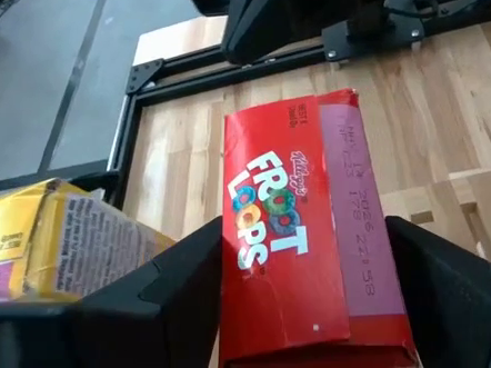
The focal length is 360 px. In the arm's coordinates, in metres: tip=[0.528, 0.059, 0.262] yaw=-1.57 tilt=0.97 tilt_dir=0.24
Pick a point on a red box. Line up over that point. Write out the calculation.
Red box: pixel (306, 235)
Where the gripper would land: (313, 233)
Error right in the image ~ 0.004 m
Error up in the image ~ -0.010 m
Image right, in the arm's axes = (cos(yaw), sin(yaw)) = (cos(-1.57), sin(-1.57)) = (0.001, -1.000)
Image up, in the arm's axes = (-sin(yaw), cos(yaw)) = (1.000, 0.001)
Move = error right * image right + error up * image up = 0.004 * (0.001, -1.000) + (-0.010) * (1.000, 0.001) = (-0.010, -0.004) m
Goal = tip + move = (0.528, 0.059) + (-0.010, -0.004) = (0.518, 0.055) m
Length of the move = sqrt((-0.010)**2 + (-0.004)**2) = 0.011 m
Lined up before moving (within 0.02 m)? 0.011 < 0.02, so yes
